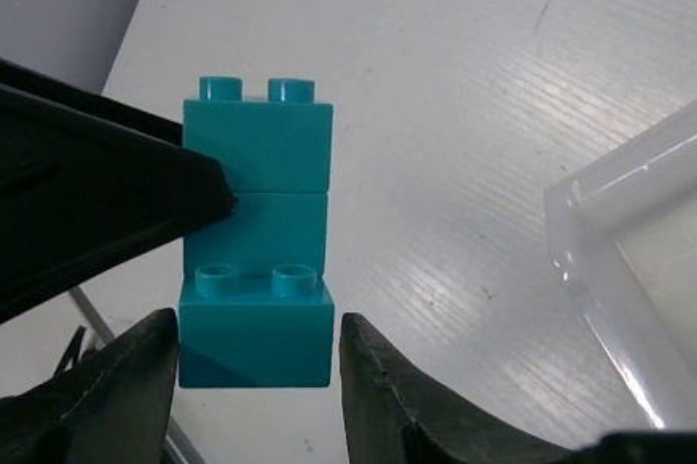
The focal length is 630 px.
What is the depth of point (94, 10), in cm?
61.3
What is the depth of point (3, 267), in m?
0.122
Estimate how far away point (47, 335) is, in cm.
64.1
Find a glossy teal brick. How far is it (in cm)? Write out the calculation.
Pixel: (271, 142)
Edge pixels: (184, 135), (332, 135)
Span in pixels = 332 - 184 = 148 px
Physical span ≈ 3.1 cm
Depth = focal length * physical span / span in pixels = 630 * 3.1 / 148 = 13.2 cm
